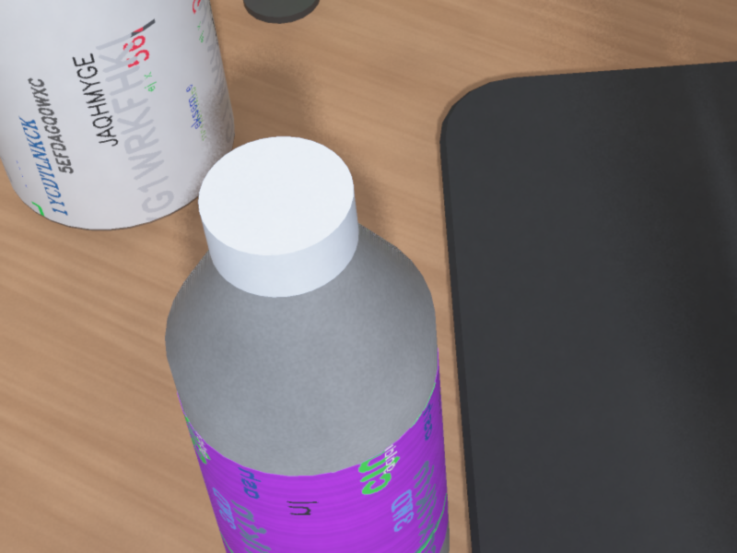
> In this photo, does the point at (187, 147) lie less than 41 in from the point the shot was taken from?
yes
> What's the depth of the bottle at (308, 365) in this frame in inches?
approximately 12.2 in
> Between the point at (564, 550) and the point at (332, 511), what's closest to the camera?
the point at (332, 511)
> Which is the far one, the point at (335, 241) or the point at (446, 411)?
the point at (446, 411)
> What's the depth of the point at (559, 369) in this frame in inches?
approximately 16.8 in
